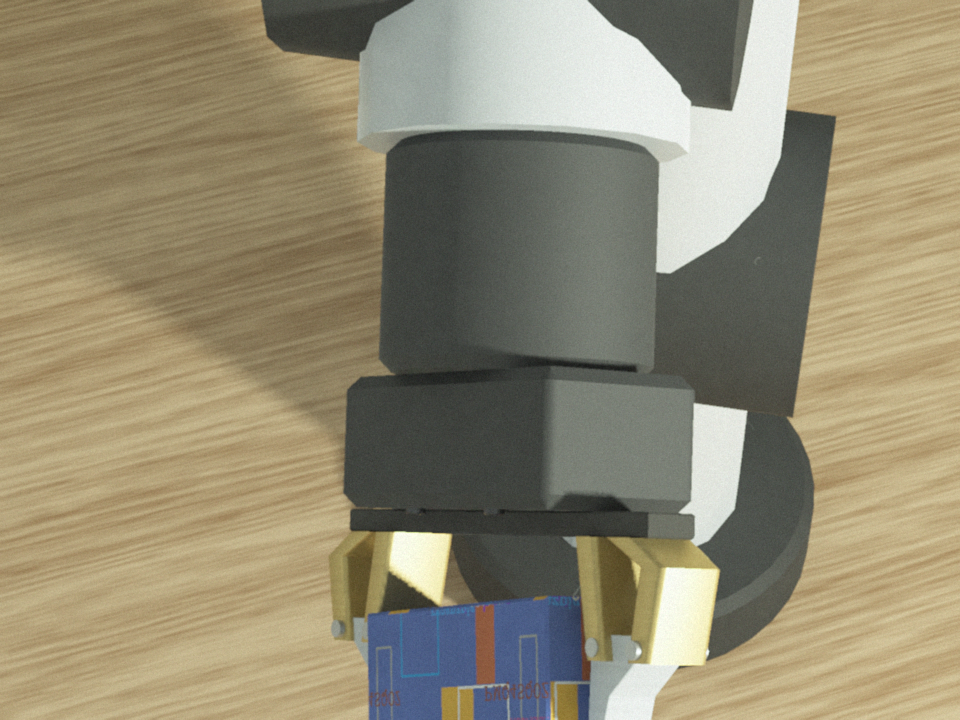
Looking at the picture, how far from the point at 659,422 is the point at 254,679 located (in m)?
0.449

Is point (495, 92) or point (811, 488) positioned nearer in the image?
point (495, 92)

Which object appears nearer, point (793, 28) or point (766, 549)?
point (793, 28)

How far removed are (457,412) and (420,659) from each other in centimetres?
6.6

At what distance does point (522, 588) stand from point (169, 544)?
147 mm

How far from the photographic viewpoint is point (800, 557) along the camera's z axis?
1133 mm

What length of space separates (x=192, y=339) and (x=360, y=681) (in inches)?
7.26

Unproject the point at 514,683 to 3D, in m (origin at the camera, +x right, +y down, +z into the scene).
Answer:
(0.008, 0.076, 0.703)

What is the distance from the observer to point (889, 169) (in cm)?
129.7

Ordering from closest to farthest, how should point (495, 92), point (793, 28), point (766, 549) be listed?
point (495, 92)
point (793, 28)
point (766, 549)

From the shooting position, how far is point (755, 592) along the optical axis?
3.642 ft

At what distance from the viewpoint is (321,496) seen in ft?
3.866

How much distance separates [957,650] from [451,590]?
0.194 metres

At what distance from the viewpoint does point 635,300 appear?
0.717 meters

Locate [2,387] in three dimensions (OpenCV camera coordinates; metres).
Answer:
(-0.194, 0.011, 1.213)

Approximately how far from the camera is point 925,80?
4.374ft

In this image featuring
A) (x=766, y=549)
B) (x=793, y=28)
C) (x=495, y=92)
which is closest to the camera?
(x=495, y=92)

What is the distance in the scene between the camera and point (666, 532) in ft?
2.229

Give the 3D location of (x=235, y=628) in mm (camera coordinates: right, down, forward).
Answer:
(-93, 102, 1137)

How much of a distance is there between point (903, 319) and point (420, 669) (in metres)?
0.547

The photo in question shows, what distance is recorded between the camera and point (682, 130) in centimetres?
72.8

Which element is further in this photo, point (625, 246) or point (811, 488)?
point (811, 488)

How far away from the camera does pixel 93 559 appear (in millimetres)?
1157
